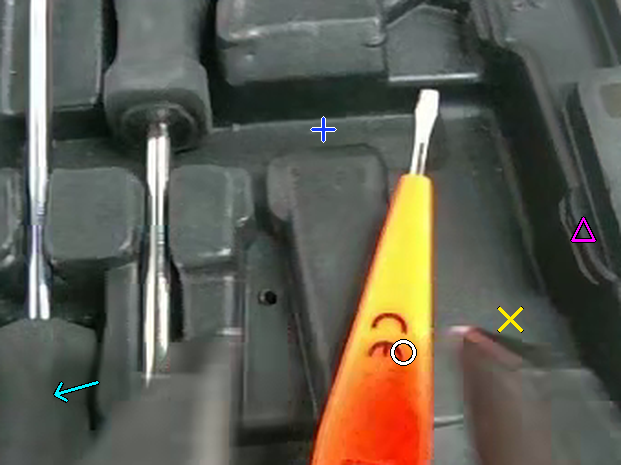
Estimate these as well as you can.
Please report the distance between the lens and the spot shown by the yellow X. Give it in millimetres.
143 mm

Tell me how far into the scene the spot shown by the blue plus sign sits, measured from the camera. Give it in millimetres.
159 mm

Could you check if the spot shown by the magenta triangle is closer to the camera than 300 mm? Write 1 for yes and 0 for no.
1

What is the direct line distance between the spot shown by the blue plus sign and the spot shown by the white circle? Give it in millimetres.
63 mm

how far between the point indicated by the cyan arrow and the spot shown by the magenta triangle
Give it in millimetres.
98 mm

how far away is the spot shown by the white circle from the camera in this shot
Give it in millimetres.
112 mm

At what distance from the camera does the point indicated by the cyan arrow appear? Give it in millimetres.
117 mm

